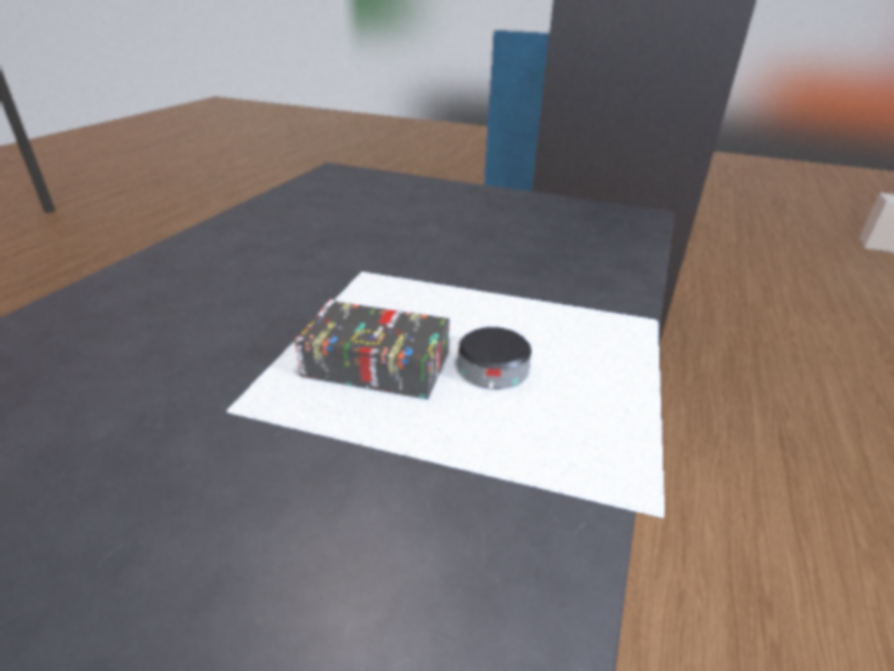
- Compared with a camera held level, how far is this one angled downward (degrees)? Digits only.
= 33
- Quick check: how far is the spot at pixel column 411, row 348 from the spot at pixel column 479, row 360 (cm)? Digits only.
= 7.5
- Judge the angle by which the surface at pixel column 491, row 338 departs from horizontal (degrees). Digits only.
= 0
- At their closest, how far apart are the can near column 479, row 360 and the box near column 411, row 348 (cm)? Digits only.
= 1.5
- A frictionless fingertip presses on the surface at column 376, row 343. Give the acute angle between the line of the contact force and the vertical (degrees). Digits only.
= 1
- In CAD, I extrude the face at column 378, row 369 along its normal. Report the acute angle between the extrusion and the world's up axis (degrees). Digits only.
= 90
